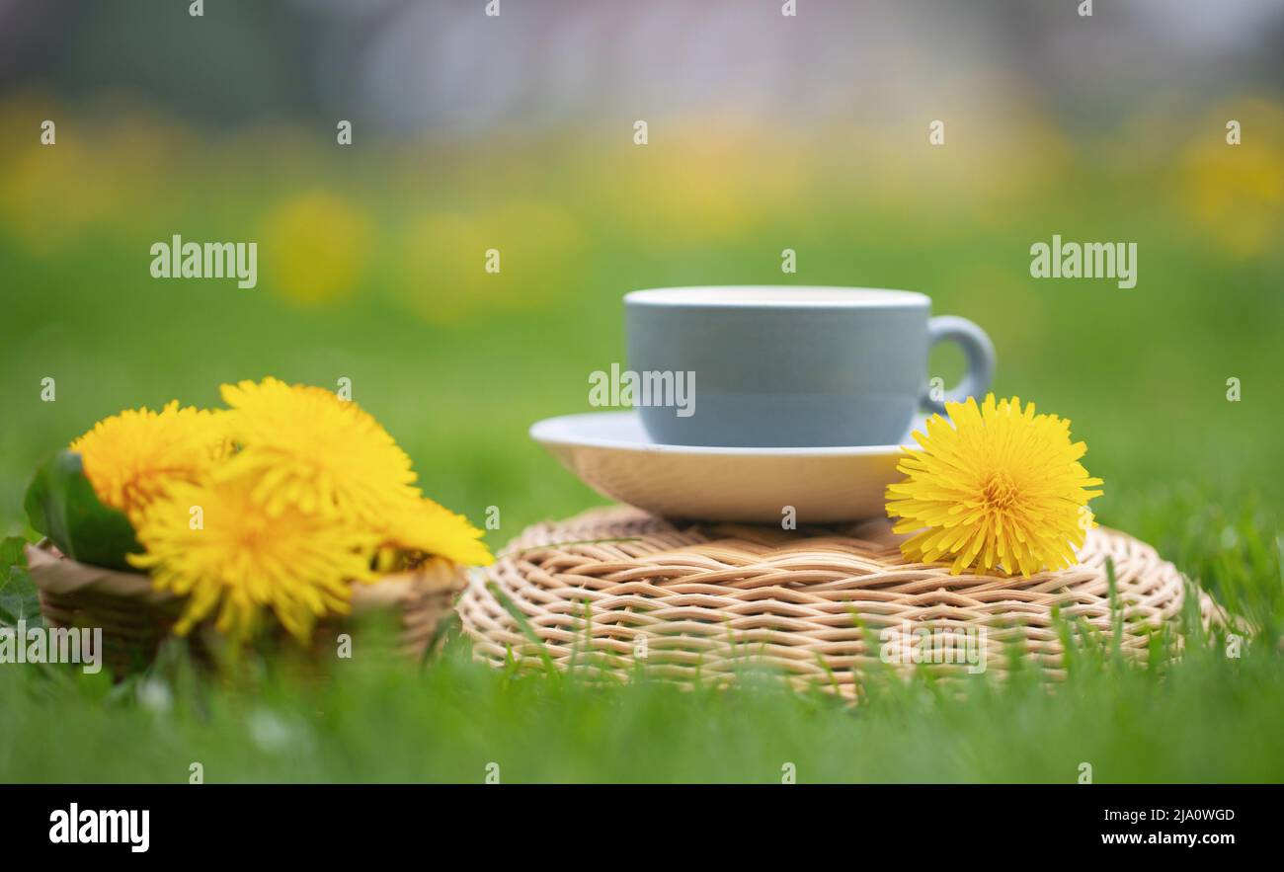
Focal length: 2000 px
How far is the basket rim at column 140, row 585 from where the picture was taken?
~18.0 inches.
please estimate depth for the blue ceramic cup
~21.0 inches.
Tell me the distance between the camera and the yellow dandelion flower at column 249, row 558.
~17.6 inches.
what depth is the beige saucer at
~20.4 inches.
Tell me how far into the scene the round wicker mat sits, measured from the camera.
~19.7 inches.
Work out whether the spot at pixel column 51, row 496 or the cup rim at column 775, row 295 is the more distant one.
The cup rim at column 775, row 295.
